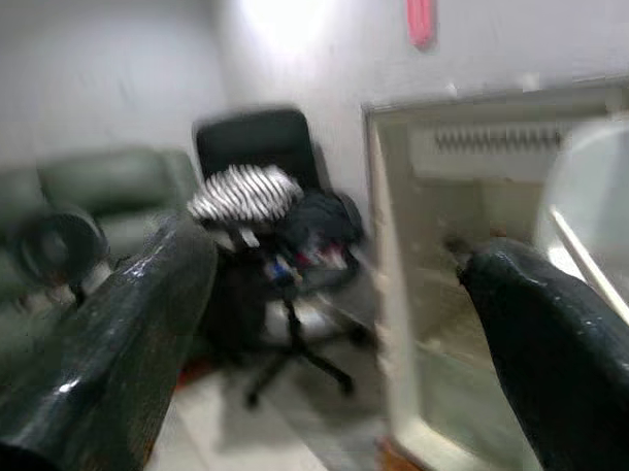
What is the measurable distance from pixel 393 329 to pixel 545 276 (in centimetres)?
82.7

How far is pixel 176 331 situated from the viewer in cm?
7.7

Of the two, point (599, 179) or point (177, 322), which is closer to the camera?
point (177, 322)

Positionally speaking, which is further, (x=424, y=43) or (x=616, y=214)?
(x=424, y=43)

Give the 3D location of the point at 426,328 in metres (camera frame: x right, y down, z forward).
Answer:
(0.234, 0.195, 0.875)

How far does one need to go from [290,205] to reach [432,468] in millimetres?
860

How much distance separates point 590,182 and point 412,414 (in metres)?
0.741

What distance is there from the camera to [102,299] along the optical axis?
65 mm

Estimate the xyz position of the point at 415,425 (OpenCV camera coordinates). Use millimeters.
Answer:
(226, 427, 938)

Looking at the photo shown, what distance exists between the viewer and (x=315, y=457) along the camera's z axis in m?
1.152

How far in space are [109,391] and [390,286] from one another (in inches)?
31.78

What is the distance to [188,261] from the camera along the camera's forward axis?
8.4 centimetres

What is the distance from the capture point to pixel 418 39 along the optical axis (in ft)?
3.563

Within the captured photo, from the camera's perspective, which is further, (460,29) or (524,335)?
(460,29)

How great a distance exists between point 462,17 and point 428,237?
1.766ft

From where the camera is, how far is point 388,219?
79.1 centimetres

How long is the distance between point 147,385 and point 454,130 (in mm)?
698

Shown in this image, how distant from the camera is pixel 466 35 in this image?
978 millimetres

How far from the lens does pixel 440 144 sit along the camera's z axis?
715 millimetres

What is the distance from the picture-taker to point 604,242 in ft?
1.195

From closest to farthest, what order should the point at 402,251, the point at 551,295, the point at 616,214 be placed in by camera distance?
the point at 551,295
the point at 616,214
the point at 402,251

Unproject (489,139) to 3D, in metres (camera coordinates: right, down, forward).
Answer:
(0.267, -0.146, 0.636)

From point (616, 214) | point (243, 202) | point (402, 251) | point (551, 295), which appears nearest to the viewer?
point (551, 295)
